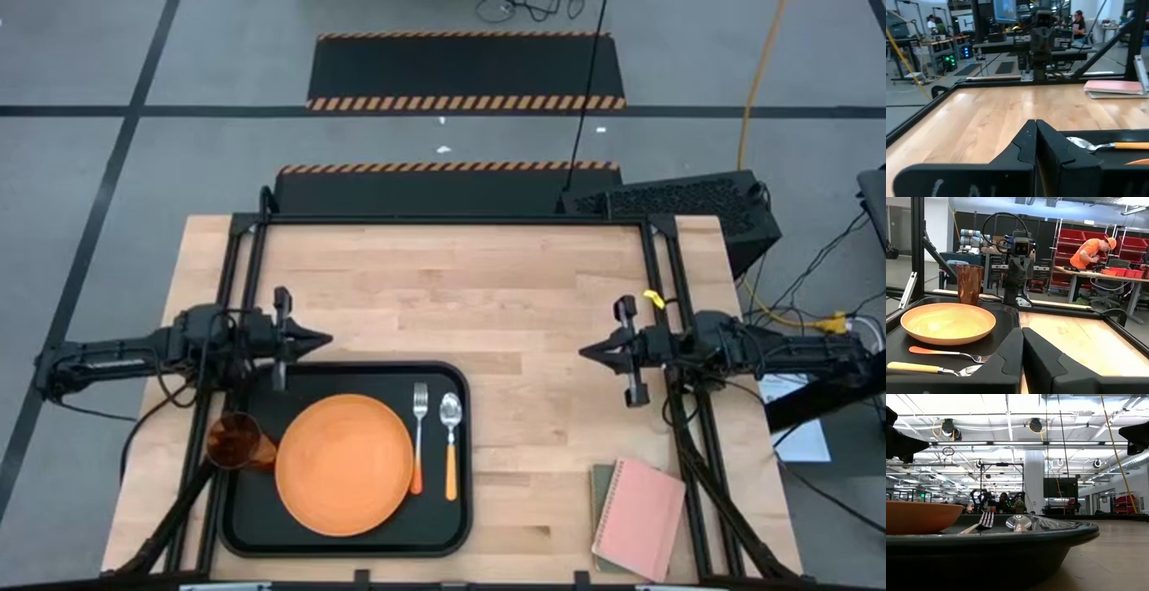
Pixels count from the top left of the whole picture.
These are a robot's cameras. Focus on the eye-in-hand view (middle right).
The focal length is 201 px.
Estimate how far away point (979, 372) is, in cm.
6.1
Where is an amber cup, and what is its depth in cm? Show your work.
Location: (970, 284)
Edge pixels: (957, 285), (981, 285)
Size in pixels = 981 - 957 = 24 px
Physical size: about 7.7 cm
Distance from the camera = focal length * physical size / size in pixels = 201 * 7.7 / 24 = 64.5 cm
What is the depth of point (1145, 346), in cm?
53.9
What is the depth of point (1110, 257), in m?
3.634
